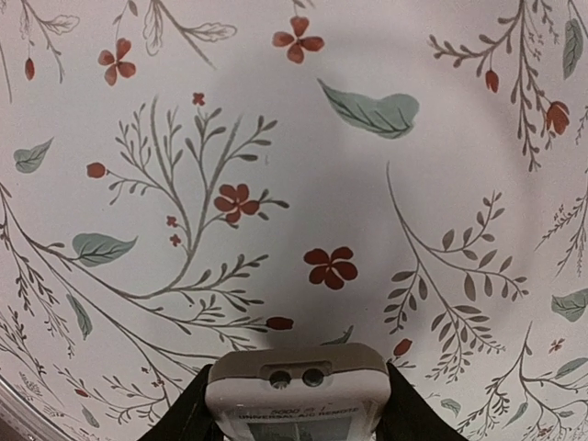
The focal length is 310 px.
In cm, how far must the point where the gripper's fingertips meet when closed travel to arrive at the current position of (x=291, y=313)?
2.4

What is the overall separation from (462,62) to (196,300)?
0.380 feet

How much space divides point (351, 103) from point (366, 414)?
8.5cm

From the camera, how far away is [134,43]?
74mm

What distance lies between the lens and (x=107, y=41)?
0.074 m

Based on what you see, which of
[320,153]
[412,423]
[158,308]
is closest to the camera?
[412,423]

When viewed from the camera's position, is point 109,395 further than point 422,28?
Yes

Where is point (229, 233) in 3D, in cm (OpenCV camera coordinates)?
(-2.0, 0.4, 9.6)

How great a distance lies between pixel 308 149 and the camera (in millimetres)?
85

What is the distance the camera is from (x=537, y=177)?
0.084 m

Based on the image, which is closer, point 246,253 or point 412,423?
point 412,423

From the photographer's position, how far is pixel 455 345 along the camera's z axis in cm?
11.1

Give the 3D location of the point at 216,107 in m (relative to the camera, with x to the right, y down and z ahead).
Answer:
(-0.022, -0.031, 0.082)

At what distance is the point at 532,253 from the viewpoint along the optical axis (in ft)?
0.309

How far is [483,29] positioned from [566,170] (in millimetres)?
58

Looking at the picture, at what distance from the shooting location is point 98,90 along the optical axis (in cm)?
7.9

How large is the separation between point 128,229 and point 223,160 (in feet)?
0.141

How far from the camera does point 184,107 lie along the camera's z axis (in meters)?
0.082

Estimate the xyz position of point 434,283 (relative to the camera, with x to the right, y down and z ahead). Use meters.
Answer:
(0.048, 0.022, 0.100)

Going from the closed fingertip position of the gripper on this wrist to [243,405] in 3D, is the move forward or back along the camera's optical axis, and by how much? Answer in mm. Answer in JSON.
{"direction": "back", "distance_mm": 24}

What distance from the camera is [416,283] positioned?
0.100m

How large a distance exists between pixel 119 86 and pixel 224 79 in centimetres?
3.4

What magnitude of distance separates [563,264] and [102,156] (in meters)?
0.178

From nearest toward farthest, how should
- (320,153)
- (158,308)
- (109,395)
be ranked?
(320,153) → (158,308) → (109,395)

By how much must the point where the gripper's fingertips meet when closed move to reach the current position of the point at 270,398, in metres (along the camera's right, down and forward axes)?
(-0.007, -0.008, -0.024)

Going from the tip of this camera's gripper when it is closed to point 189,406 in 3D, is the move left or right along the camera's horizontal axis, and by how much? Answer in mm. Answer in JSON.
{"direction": "left", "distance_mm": 28}
